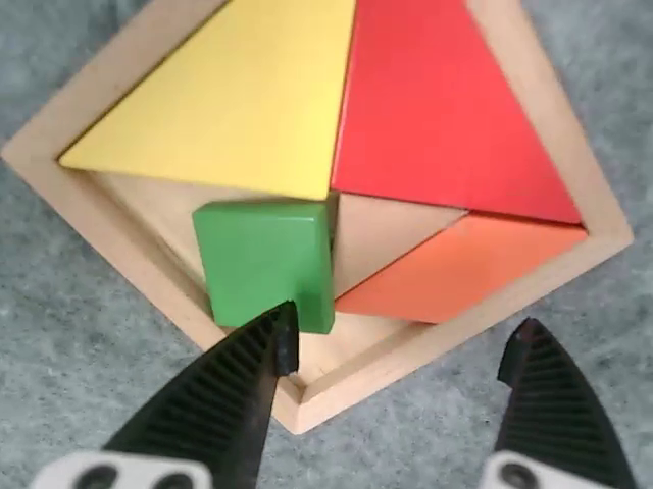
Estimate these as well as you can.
(1) how far away is the spot at pixel (63, 358) from the spot at pixel (324, 399)
Answer in inches. Use a full sentence.
Solution: The real-world distance between the spot at pixel (324, 399) and the spot at pixel (63, 358) is approximately 3 inches.
(2) Depth to the green square at (267, 260), please. Answer in inches. Use a full sentence.
Solution: The range from the camera to the green square at (267, 260) is 5 inches.
(3) Can you tell how far the red triangle at (439, 102) is from the camera? Answer in inches. Use a full sentence.
Solution: The depth at the red triangle at (439, 102) is 5 inches.
(4) What is the depth value of the yellow triangle at (236, 102)? Answer in inches. Use a full sentence.
Solution: The yellow triangle at (236, 102) has a depth from the camera of 5 inches.
(5) Please determine how far apart the spot at pixel (536, 430) and the tray at (459, 322) are. Answer in inches. Use a full sentence.
Solution: The distance of the spot at pixel (536, 430) from the tray at (459, 322) is about 2 inches.
(6) What's the depth to the tray at (459, 322)? Answer in inches. Tell me briefly.
Solution: The depth at the tray at (459, 322) is 6 inches.
(7) depth check: the spot at pixel (56, 106) vs the spot at pixel (63, 358), which is farther
Use a full sentence.
Solution: Between the spot at pixel (63, 358) and the spot at pixel (56, 106), the one that lies farther from the camera is the spot at pixel (63, 358).
